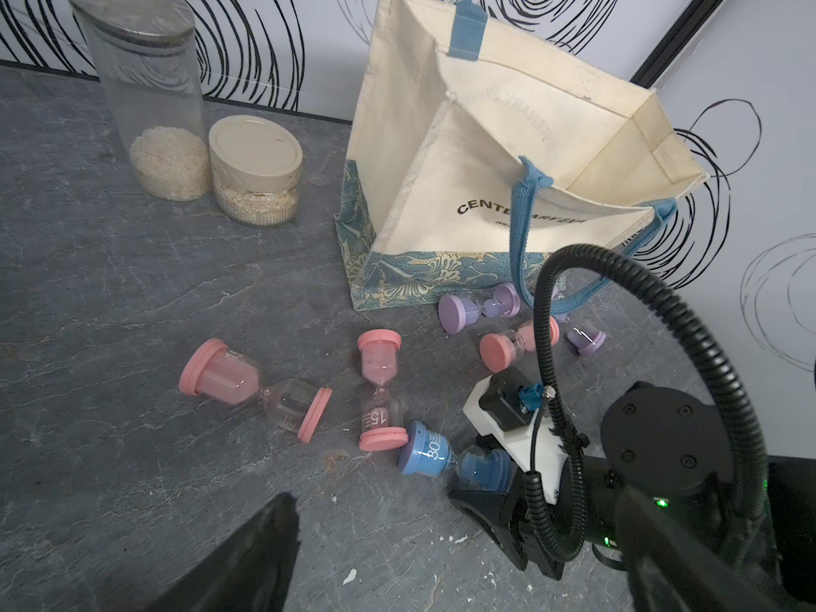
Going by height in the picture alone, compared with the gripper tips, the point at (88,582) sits lower.
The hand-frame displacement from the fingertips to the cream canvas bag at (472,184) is 0.014m right, 0.045m up and 0.241m forward.
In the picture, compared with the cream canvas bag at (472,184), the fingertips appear lower.
